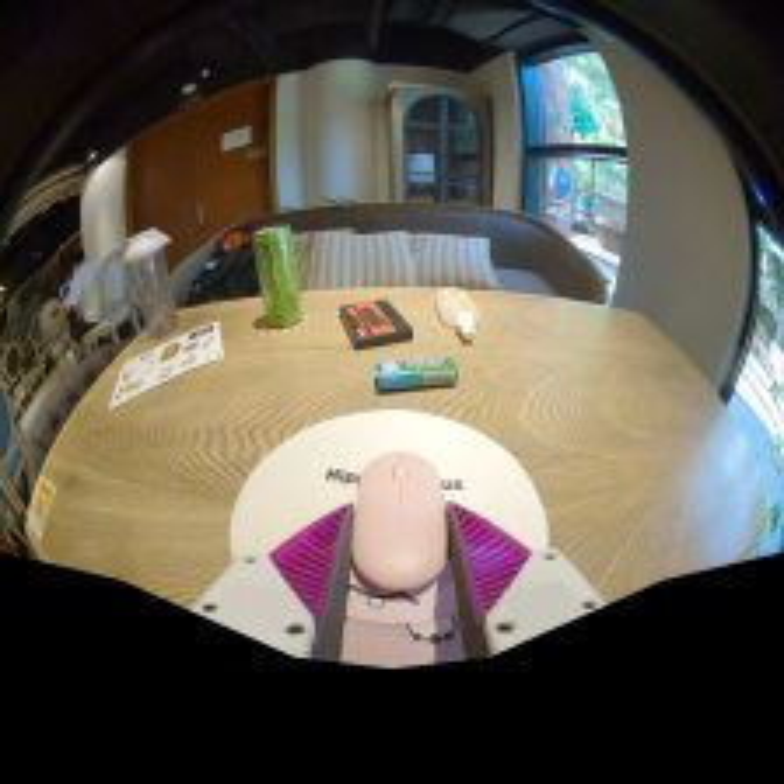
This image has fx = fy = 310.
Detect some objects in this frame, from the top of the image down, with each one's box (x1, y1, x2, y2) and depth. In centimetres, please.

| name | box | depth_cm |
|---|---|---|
| gray sofa | [172, 203, 606, 308] | 126.3 |
| green can | [252, 228, 301, 329] | 36.4 |
| striped pillow | [294, 228, 354, 280] | 124.9 |
| striped pillow | [301, 231, 416, 290] | 112.7 |
| striped pillow | [413, 234, 500, 290] | 111.9 |
| white orange bottle | [434, 287, 480, 343] | 42.6 |
| black red cassette tape | [340, 301, 413, 350] | 40.5 |
| sticker sheet | [108, 322, 224, 410] | 40.8 |
| white round placemat | [231, 410, 550, 556] | 23.4 |

